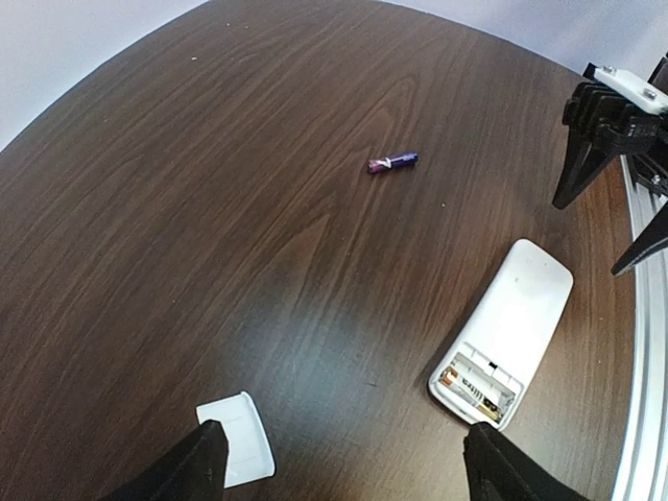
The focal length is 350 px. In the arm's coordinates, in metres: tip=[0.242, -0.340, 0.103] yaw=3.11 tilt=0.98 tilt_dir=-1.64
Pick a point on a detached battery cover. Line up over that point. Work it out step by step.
Detached battery cover: pixel (238, 452)
Going straight down, the gripper lands at: (336, 448)
Gap right in the picture ≈ -0.054 m
Gap up in the picture ≈ -0.007 m
Picture right, in the arm's axes = (cos(yaw), sin(yaw)) = (cos(3.11), sin(3.11)) = (-1.000, 0.032)
Picture up, in the arm's axes = (-sin(yaw), cos(yaw)) = (-0.032, -1.000)
Move = gap right * picture right + gap up * picture up = -0.054 * (-1.000, 0.032) + (-0.007) * (-0.032, -1.000) = (0.054, 0.005) m
Target = tip + move = (0.242, -0.340) + (0.054, 0.005) = (0.296, -0.335) m
Distance to move = sqrt(0.054^2 + 0.005^2) = 0.054 m
Lined up already (within 0.02 m)? 0.054 >= 0.02, so no
